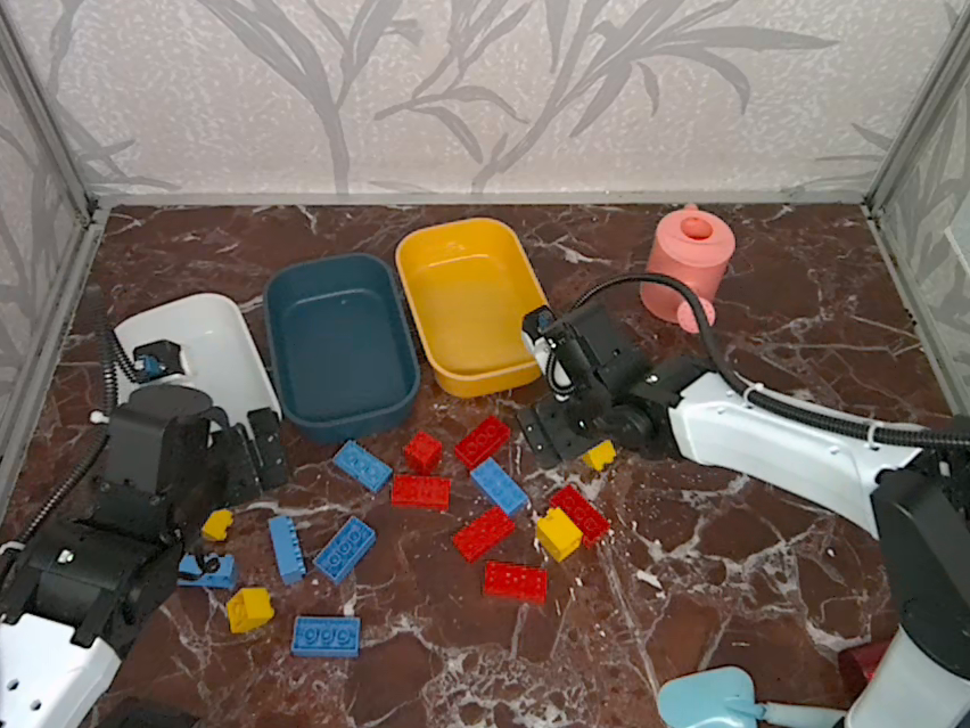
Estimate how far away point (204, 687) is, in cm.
81.4
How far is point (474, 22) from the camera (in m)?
1.056
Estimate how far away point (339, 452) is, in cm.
96.8
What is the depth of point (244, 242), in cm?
118.8
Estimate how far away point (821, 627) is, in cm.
84.2
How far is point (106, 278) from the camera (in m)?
1.156
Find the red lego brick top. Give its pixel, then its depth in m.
(481, 441), 0.967 m
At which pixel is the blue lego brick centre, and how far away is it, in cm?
(510, 497), 91.6 cm
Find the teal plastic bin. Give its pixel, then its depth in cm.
(338, 328), 111.2 cm
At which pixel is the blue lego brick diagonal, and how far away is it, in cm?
(346, 548), 88.1 cm
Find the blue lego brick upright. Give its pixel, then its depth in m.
(284, 532), 0.889 m
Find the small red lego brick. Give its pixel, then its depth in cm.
(424, 449), 93.8 cm
